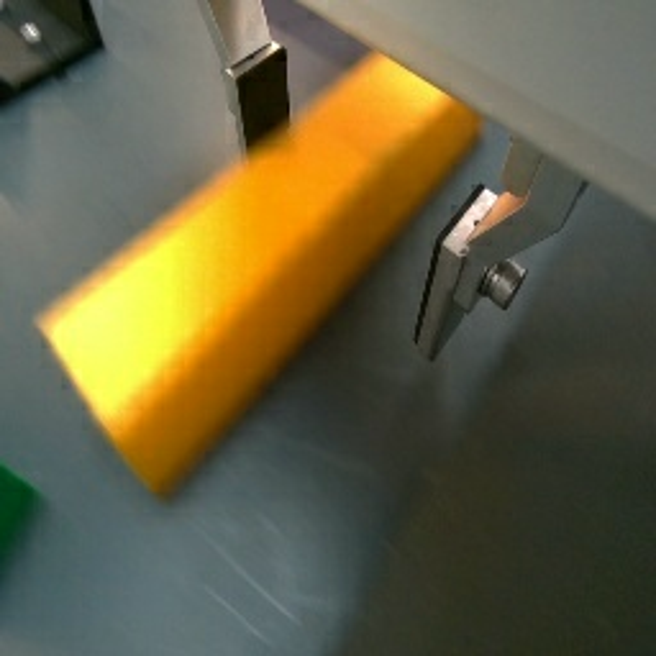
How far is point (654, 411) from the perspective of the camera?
140 mm

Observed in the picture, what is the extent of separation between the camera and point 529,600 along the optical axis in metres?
0.12

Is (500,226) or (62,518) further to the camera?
(62,518)

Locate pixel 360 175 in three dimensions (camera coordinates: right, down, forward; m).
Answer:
(0.014, -0.040, 0.142)

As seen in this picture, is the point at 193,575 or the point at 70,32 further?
the point at 70,32

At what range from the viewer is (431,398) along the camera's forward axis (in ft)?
0.47

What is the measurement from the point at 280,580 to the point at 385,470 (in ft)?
0.14

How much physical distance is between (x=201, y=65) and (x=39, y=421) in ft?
0.59

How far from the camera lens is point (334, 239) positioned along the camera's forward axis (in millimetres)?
140

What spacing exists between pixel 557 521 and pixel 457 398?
0.04 metres

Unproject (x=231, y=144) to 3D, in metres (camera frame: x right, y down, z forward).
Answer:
(-0.047, -0.072, 0.209)

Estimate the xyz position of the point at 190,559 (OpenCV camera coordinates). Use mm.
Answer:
(-40, 53, 121)

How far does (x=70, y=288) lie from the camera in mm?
169

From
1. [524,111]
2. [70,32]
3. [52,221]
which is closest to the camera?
[524,111]

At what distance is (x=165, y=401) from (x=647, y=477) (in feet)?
0.50

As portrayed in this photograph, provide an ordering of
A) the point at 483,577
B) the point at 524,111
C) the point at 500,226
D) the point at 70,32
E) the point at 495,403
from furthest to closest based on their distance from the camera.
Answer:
the point at 70,32, the point at 495,403, the point at 483,577, the point at 500,226, the point at 524,111

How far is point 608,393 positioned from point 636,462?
1.9 cm

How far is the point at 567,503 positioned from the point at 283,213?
0.12 metres

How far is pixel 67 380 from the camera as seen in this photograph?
0.489 ft

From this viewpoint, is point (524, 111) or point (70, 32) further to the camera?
point (70, 32)

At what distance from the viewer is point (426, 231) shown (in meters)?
0.18

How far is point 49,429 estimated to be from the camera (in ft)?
0.46

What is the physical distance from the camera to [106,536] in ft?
0.41
